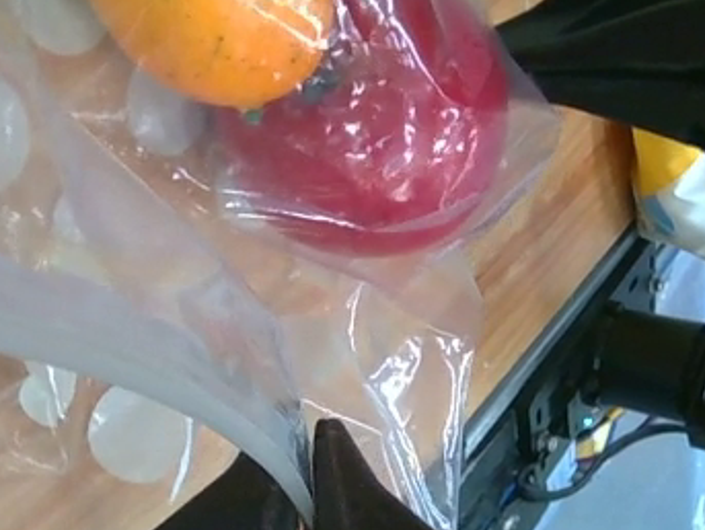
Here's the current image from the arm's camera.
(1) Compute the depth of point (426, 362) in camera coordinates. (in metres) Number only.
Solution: 0.358
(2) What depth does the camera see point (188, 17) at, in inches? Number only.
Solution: 6.8
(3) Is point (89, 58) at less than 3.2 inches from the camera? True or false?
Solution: False
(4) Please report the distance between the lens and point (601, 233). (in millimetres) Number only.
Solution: 513
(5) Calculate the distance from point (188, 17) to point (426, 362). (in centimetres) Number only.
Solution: 21.9
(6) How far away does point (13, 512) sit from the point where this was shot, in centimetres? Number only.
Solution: 20.1
